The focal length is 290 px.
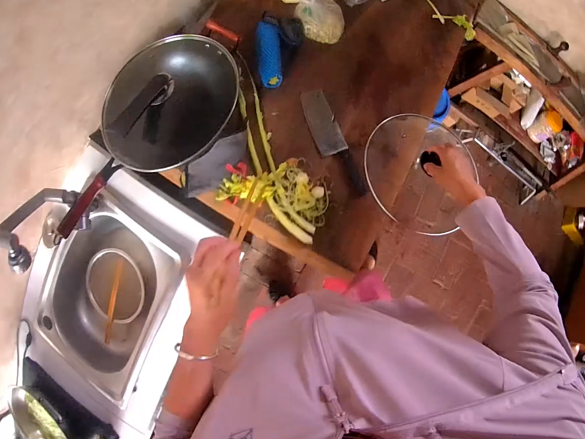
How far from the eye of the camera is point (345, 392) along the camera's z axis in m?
0.23

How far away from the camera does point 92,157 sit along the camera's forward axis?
0.59 meters

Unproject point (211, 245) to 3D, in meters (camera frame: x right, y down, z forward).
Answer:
(-0.091, 0.030, 0.317)

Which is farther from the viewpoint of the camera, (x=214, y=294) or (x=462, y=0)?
(x=462, y=0)

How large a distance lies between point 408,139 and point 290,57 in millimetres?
371

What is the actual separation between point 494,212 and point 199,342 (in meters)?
0.43

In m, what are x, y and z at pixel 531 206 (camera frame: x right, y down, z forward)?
(1.599, -0.062, 1.476)

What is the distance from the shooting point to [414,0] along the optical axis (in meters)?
0.73

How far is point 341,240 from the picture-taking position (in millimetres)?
632

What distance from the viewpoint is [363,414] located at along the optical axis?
0.644 ft

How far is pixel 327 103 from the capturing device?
659 mm

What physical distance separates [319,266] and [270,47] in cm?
52.7

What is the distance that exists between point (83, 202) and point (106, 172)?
0.08 metres

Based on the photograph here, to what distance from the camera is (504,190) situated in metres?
1.48

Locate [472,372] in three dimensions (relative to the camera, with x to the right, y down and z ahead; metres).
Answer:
(0.154, 0.142, 0.197)

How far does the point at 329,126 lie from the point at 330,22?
30.1cm

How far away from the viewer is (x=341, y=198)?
2.110 ft

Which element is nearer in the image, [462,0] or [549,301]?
[549,301]

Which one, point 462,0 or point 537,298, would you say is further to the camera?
point 462,0

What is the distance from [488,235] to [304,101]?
1.667 feet

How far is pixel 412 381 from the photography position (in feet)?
0.70
